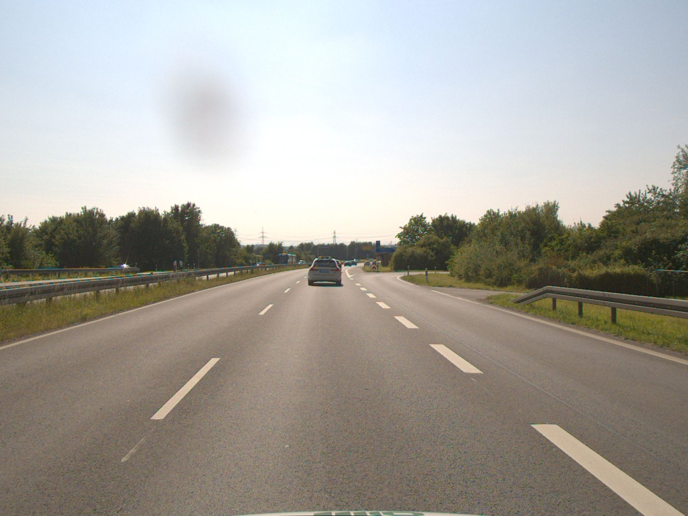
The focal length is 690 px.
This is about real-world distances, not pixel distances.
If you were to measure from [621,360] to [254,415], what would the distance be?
6.58 metres

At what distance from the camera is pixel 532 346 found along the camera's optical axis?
12435mm

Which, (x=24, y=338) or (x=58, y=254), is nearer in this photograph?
(x=24, y=338)

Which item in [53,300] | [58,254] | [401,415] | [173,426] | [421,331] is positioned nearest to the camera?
[173,426]

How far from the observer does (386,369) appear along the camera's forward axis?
9.72 metres

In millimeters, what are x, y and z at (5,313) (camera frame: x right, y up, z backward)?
(-6937, -1092, -14131)

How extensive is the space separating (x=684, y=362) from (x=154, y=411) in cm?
800

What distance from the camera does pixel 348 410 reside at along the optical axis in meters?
7.06

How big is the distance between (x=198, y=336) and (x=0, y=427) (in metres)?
7.11

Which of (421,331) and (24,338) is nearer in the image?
(24,338)

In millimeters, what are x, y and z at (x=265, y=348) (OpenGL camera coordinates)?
(-1323, -1450, -11660)

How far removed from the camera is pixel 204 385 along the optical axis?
8243 millimetres

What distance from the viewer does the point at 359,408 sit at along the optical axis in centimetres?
709

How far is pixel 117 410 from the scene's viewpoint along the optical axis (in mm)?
6873

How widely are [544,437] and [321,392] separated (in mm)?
2657

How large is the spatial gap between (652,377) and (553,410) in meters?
3.09

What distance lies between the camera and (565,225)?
5893 centimetres

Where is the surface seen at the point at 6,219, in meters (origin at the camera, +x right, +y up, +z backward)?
(-25.80, 2.77, -52.60)

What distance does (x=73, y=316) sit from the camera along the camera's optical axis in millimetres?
16620

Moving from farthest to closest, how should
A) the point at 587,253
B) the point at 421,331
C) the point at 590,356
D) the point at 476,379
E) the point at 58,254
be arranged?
the point at 58,254, the point at 587,253, the point at 421,331, the point at 590,356, the point at 476,379

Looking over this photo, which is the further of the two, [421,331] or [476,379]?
[421,331]

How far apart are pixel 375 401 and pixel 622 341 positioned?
761cm

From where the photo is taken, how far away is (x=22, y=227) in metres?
56.2
